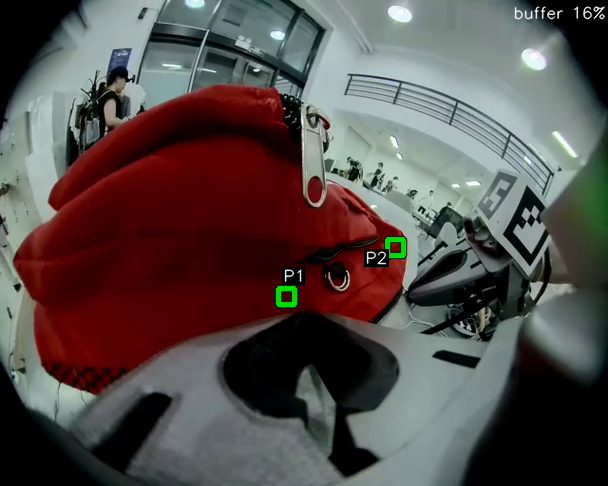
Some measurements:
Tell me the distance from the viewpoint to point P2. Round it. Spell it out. eight inches
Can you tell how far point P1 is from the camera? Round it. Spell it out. three inches
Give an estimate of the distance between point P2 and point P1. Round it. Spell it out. eight inches
